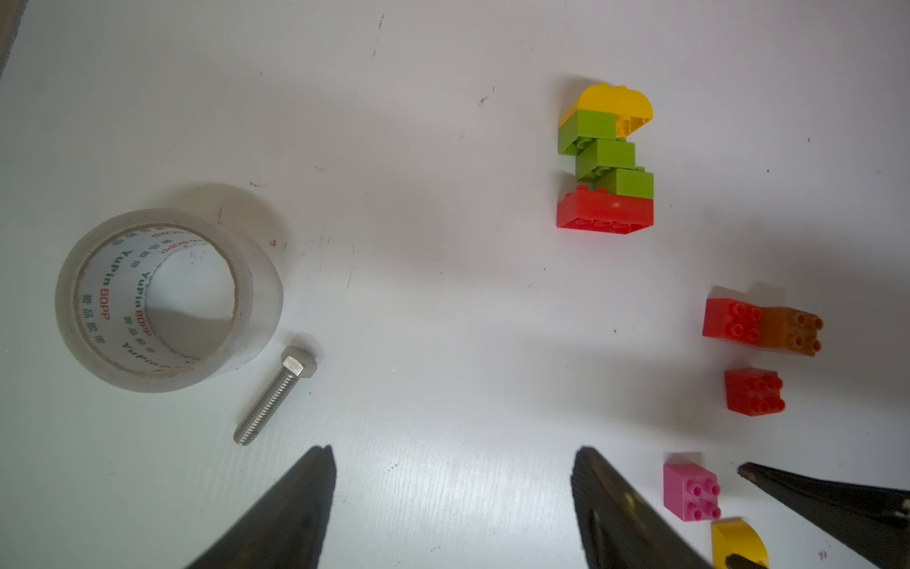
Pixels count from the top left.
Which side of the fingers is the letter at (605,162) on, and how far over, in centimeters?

right by 11.5

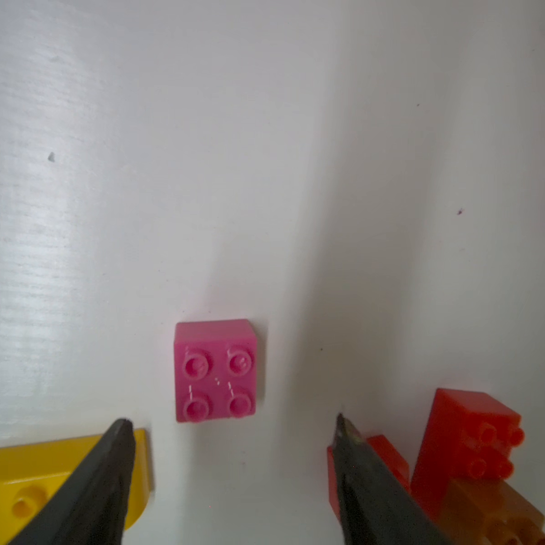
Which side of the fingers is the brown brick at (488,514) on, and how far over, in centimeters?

right by 10.8

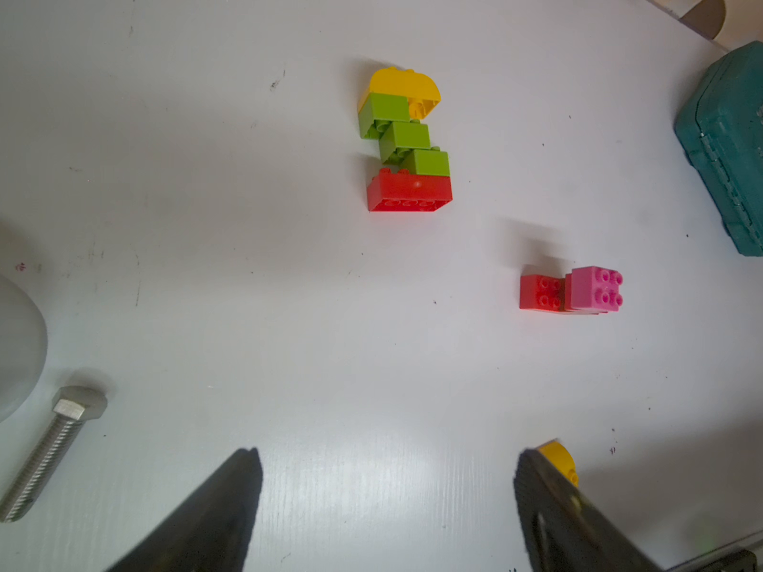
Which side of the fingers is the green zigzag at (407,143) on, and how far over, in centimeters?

right by 1.6

